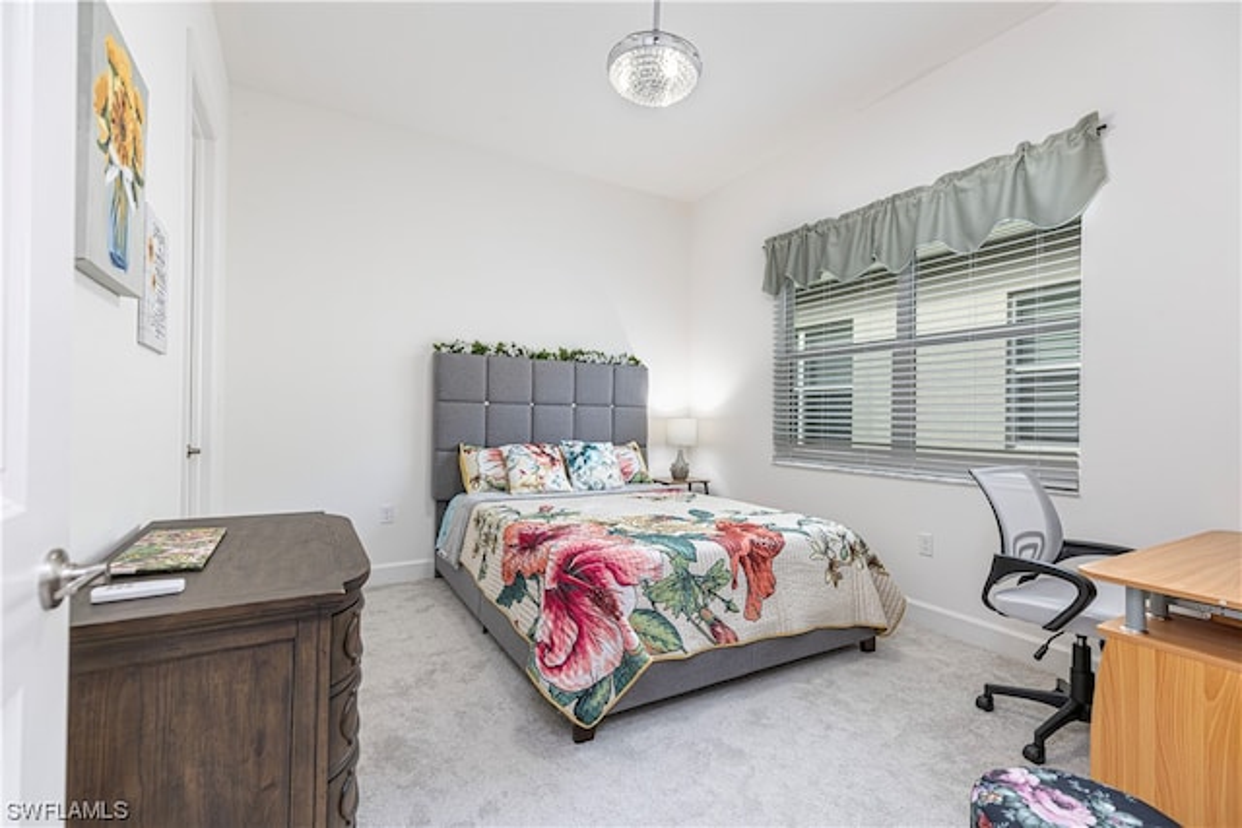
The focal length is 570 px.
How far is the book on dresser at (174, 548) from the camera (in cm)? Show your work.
Edges: (110, 560), (215, 551)
True size ≈ 23.1 cm
Size in the image = √((215 - 110)² + (560 - 551)²) = 105 px
Distance = focal length · true size / size in the image = 570 · 23.1 / 105 = 125.4 cm
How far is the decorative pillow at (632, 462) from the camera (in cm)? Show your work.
Edges: (627, 442), (637, 483)
True size ≈ 30.0 cm
Size in the image = √((637 - 627)² + (483 - 442)²) = 42 px
Distance = focal length · true size / size in the image = 570 · 30.0 / 42 = 407.1 cm
